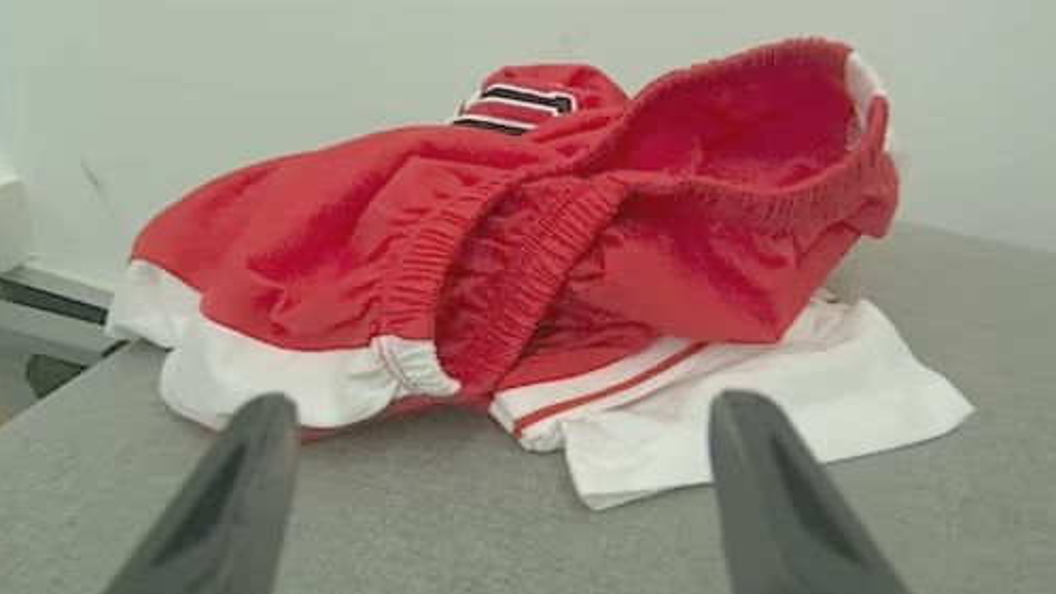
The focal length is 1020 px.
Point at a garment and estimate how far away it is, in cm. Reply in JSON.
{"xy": [548, 255], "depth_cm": 30.9}
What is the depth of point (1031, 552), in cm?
28.1
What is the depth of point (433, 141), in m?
0.352
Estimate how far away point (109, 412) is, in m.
0.361
